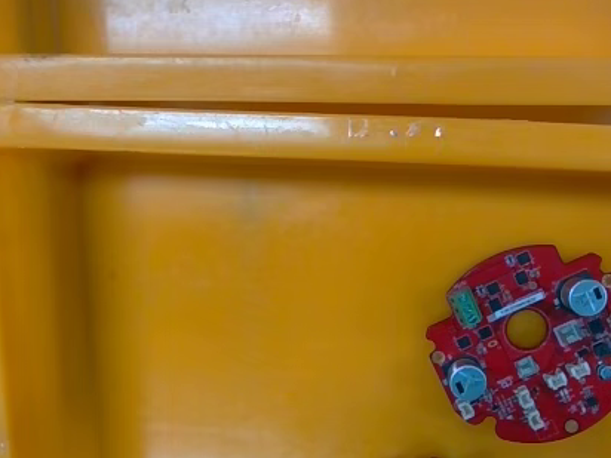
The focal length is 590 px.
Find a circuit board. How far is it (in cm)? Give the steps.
Position in the image: (588, 322)
Edge pixels: (496, 255), (574, 433)
Span in pixels = √((574 − 496)² + (433 − 255)²) = 194 px
Actual span ≈ 9.0 cm
Distance from the camera = focal length × actual span / span in pixels = 590 × 9.0 / 194 = 27.4 cm
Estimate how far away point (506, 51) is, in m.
0.248
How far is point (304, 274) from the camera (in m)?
0.273
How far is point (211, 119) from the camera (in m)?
0.197
